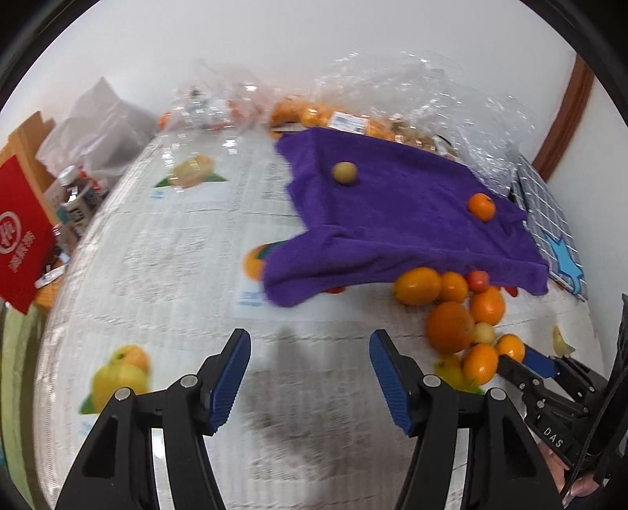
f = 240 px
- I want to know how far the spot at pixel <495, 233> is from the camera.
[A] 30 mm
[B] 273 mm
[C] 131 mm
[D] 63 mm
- B
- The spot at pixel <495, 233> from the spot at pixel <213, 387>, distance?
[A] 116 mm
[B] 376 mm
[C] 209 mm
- B
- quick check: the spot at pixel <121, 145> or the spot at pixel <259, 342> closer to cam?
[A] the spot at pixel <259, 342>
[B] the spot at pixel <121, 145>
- A
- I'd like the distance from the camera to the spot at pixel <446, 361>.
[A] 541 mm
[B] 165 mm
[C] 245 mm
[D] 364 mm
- B
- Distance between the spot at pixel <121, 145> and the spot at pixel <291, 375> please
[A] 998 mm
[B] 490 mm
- B
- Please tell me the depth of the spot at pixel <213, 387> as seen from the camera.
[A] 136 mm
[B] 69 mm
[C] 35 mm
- B
